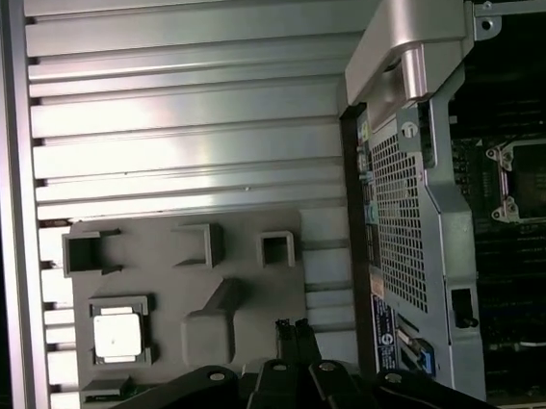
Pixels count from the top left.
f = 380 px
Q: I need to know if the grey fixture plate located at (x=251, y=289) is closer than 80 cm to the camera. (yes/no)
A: yes
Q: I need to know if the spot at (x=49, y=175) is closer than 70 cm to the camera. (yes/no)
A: yes
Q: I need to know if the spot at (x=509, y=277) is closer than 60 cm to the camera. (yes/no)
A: yes
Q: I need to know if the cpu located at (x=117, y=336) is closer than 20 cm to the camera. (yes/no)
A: no
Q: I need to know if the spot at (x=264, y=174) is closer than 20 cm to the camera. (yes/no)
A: no
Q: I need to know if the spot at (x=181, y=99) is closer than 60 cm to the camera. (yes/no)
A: yes
